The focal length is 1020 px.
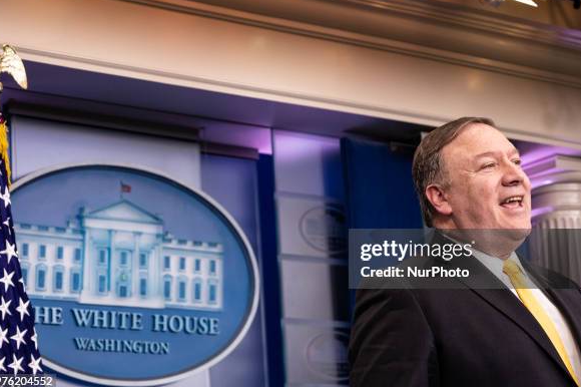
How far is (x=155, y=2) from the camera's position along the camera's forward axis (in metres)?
4.06

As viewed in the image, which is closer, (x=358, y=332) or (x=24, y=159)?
(x=358, y=332)

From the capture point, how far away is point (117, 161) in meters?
4.11

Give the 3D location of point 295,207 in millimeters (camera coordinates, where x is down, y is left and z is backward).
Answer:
(58, -19, -4418)

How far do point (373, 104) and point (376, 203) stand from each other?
0.43 m

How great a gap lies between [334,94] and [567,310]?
2.70 m

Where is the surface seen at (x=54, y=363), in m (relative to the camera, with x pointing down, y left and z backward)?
(0.62, 0.86, -3.74)

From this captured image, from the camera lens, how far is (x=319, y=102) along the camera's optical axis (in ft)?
14.2

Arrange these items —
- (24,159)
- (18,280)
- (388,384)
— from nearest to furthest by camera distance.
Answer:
(388,384)
(18,280)
(24,159)

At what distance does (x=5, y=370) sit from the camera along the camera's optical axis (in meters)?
3.14

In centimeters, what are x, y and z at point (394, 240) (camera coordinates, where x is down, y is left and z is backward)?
(21, -46, -453)

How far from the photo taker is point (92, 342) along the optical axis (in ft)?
12.7

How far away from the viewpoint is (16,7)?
3.82 m

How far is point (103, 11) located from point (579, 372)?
109 inches

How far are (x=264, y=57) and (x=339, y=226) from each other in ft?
2.69

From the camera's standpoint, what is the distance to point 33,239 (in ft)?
12.7

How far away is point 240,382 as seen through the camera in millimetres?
4112

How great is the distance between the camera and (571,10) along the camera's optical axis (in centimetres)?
475

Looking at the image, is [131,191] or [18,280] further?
[131,191]

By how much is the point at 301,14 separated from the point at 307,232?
3.03 ft

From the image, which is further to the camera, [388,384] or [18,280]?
[18,280]

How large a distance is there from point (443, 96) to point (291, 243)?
38.4 inches

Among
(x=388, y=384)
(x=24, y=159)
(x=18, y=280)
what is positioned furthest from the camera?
(x=24, y=159)
